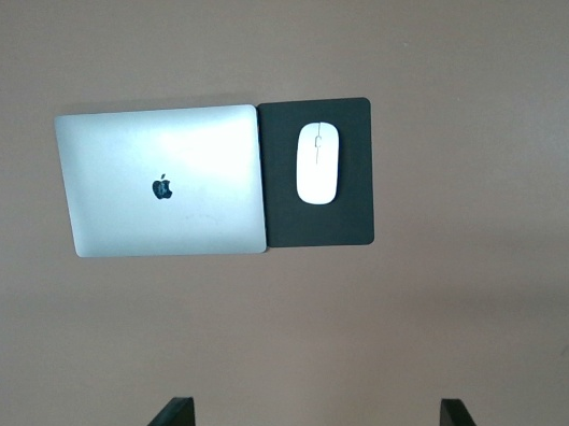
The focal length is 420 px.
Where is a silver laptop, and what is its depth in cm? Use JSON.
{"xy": [164, 182], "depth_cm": 61.2}
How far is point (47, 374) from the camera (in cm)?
69.7
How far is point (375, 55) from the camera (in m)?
0.570
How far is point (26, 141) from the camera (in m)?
0.621
